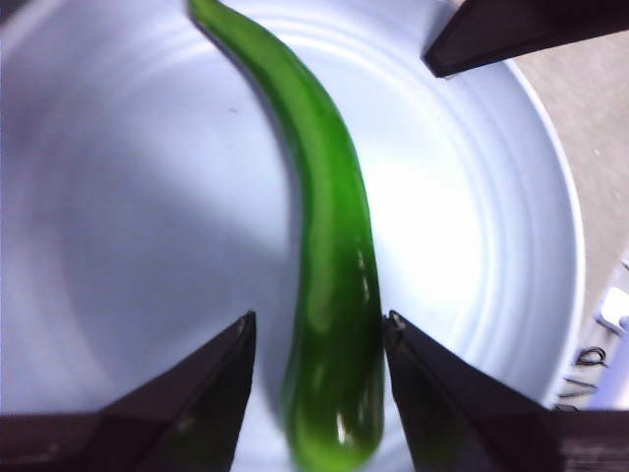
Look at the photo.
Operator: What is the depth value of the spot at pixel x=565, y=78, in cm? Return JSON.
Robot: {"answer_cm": 29.8}
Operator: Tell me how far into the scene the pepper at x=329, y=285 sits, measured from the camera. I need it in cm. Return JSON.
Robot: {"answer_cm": 15.9}
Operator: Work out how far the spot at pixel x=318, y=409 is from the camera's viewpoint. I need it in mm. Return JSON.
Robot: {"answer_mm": 147}
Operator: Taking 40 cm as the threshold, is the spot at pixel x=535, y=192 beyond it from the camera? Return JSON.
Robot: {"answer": false}
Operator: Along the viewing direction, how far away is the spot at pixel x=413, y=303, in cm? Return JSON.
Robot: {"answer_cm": 19.1}
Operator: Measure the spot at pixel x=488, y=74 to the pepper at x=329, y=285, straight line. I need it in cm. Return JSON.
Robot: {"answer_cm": 13.6}
